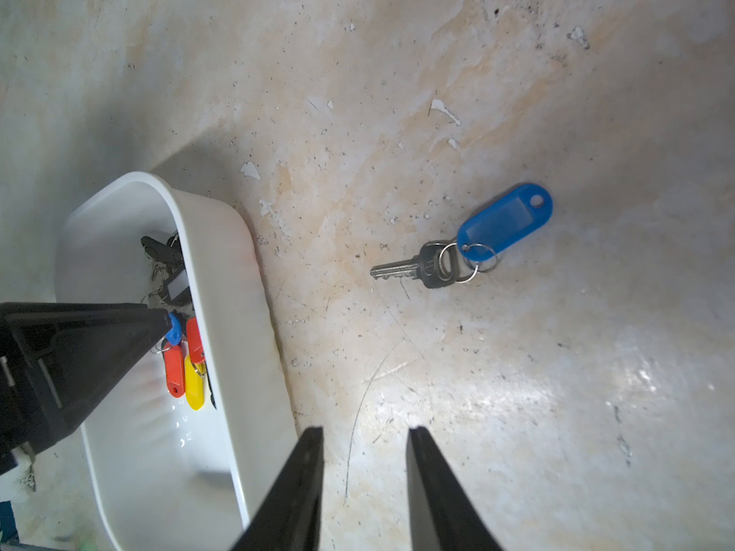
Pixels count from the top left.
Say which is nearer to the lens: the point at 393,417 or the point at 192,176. the point at 393,417
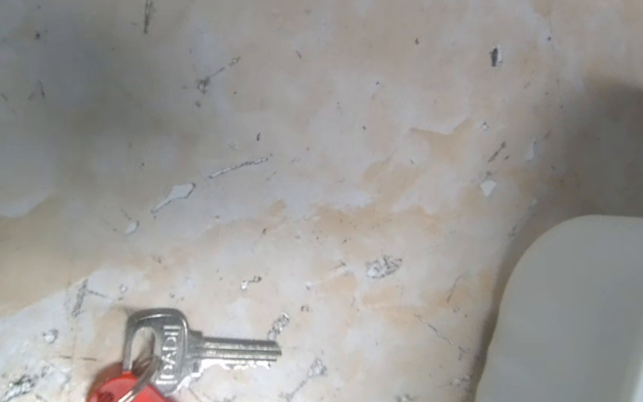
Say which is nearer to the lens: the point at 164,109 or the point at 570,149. the point at 164,109
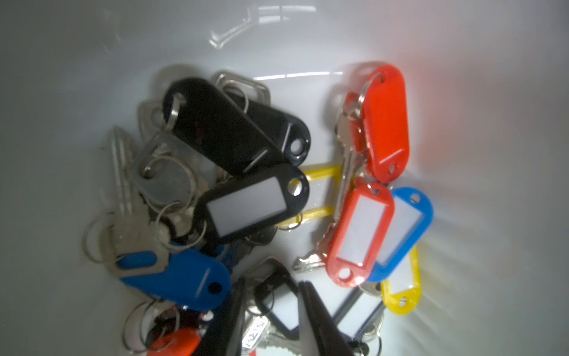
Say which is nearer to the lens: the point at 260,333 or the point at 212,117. the point at 212,117
